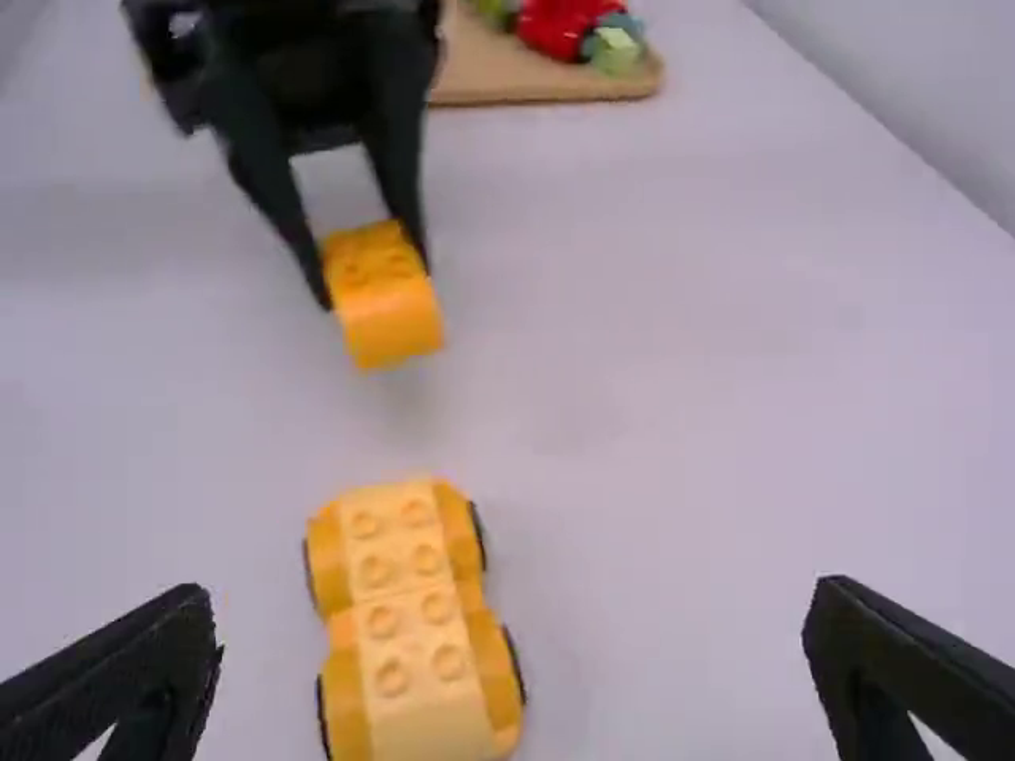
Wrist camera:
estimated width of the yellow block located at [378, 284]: 32 millimetres
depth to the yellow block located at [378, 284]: 205 millimetres
